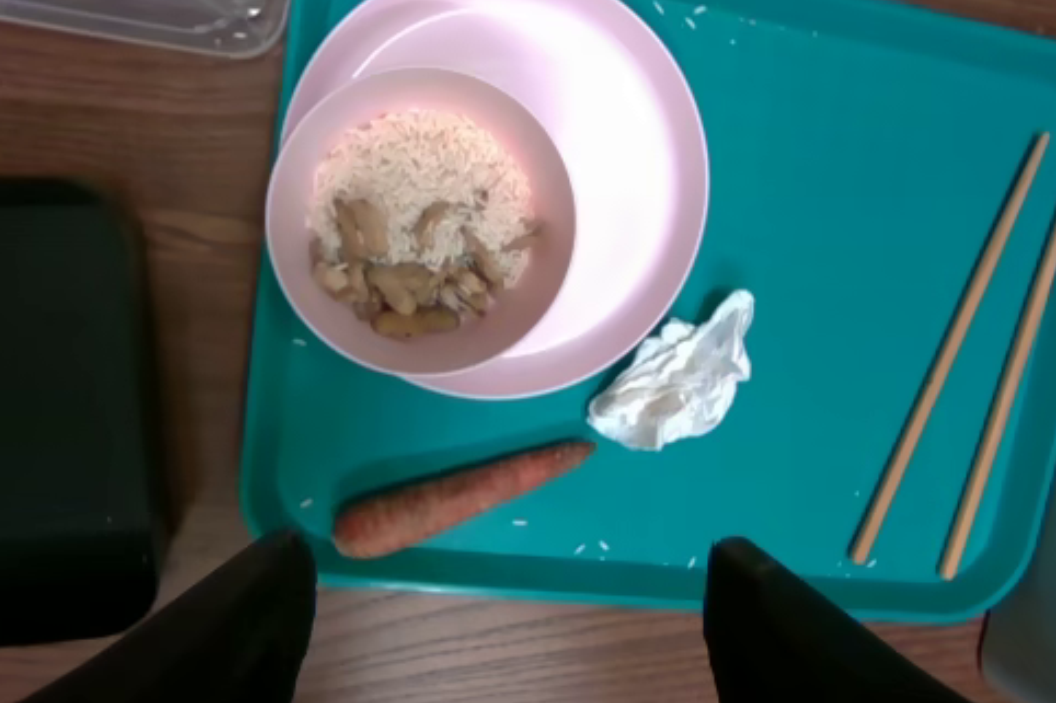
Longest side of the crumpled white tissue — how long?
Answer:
9.1 centimetres
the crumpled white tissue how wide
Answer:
5.0 centimetres
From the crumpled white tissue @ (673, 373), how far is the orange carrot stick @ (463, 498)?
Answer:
11.4 centimetres
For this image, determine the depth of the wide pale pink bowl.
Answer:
32.1 centimetres
